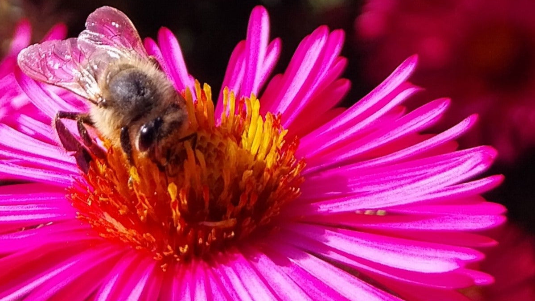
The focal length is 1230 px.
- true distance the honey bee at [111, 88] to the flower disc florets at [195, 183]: 0.008 m.
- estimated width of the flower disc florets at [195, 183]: 0.015 m.
